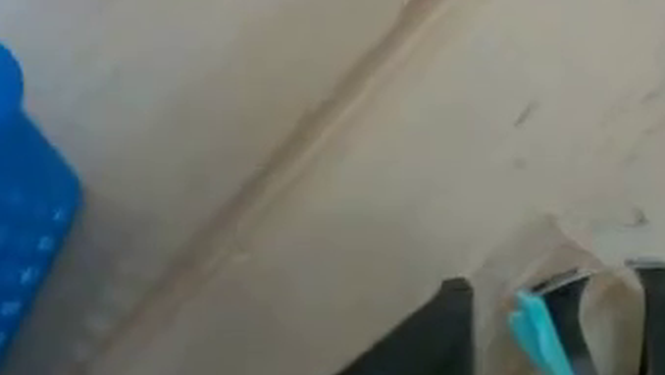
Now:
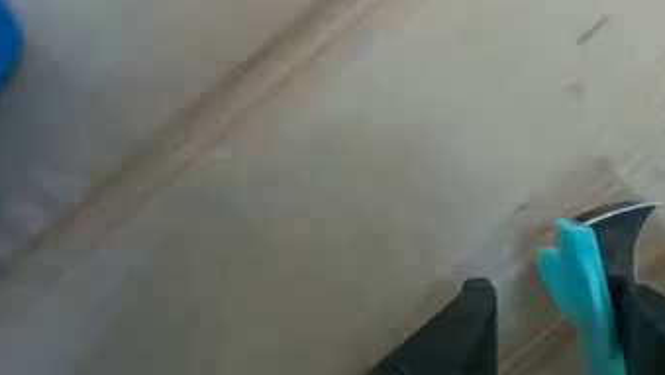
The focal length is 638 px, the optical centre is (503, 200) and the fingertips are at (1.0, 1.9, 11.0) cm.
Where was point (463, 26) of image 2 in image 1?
[422, 124]
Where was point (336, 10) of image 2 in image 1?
[320, 127]
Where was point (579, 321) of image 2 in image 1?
[540, 365]
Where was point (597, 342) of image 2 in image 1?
out of view
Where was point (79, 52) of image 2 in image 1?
[121, 188]
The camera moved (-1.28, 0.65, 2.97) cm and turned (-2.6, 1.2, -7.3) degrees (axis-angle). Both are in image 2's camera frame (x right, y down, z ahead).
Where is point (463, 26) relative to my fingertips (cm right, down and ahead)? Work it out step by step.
Match in image 1: (422, 124)
Lens distortion: small
Corrected for the turn = (422, 124) rotated by (2.6, -1.2, 7.3) degrees = (420, 84)
Disparity in y = 84 - 26 = 58 px
Pixels from centre = 84 - 200 = -116 px
Depth = (focal length × move down - pixels from centre × move ahead) / disparity = (638 × 0.65 - (-116) × 2.97) / 58 = (414.7 - (-344.52)) / 58 = 759.22 / 58 = 13.1 cm
Right of the camera = (x - centre x) × depth / focal length = (463 - 503) × 13.1 / 638 = -0.8 cm
Down from the camera = (y - centre y) × depth / focal length = (26 - 200) × 13.1 / 638 = -3.6 cm
Offset = (right, down, depth) - fingertips = (-0.8, -3.6, 13.1) - (1.0, 1.9, 11.0) = (-1.8, -5.5, 2.1) cm
If I closed now, would that point be between the fingertips? no
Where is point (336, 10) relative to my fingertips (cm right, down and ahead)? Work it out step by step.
Match in image 1: (320, 127)
Lens distortion: small
Corrected for the turn = (320, 127) rotated by (2.6, -1.2, 7.3) degrees = (317, 73)
Disparity in y = 73 - 10 = 63 px
Pixels from centre = 73 - 200 = -127 px
Depth = (focal length × move down - pixels from centre × move ahead) / disparity = (638 × 0.65 - (-127) × 2.97) / 63 = (414.7 - (-377.19)) / 63 = 791.89 / 63 = 12.6 cm
Right of the camera = (x - centre x) × depth / focal length = (336 - 503) × 12.6 / 638 = -3.3 cm
Down from the camera = (y - centre y) × depth / focal length = (10 - 200) × 12.6 / 638 = -3.8 cm
Offset = (right, down, depth) - fingertips = (-3.3, -3.8, 12.6) - (1.0, 1.9, 11.0) = (-4.3, -5.7, 1.6) cm
If I closed now, would that point be between the fingertips? no
